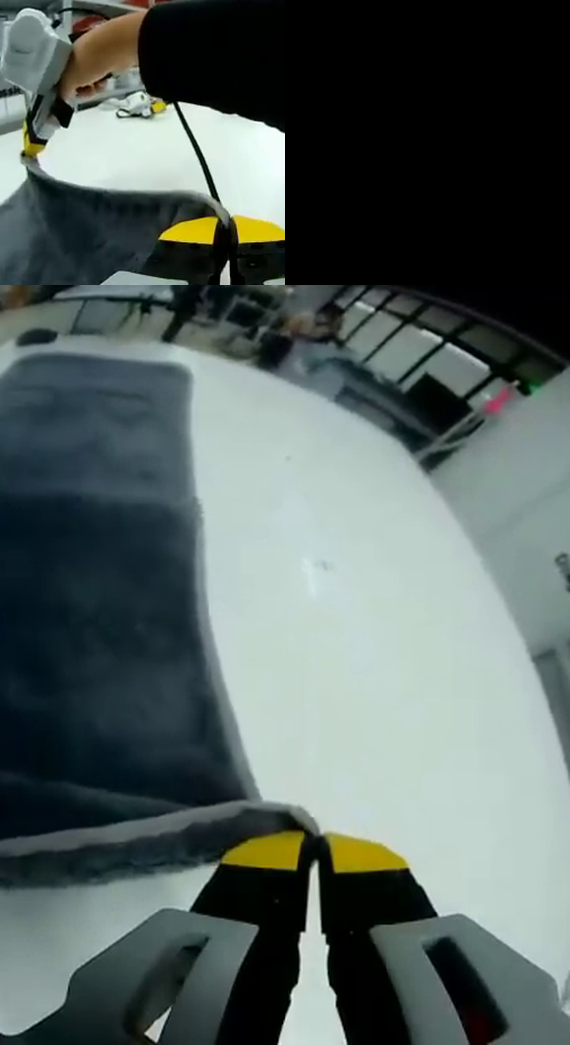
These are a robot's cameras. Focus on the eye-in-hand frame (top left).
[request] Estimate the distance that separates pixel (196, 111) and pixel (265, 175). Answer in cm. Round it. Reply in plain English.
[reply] They're about 57 cm apart.
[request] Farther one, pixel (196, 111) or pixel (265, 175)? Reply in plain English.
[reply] Pixel (196, 111) is the more distant one.
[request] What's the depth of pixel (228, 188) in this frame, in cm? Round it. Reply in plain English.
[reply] Its depth is about 32 cm.
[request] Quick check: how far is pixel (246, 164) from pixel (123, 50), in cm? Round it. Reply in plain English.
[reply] I get 29 cm.
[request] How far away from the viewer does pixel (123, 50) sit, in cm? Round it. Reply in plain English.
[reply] 21 cm.
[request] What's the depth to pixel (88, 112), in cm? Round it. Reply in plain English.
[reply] It's roughly 120 cm from the lens.
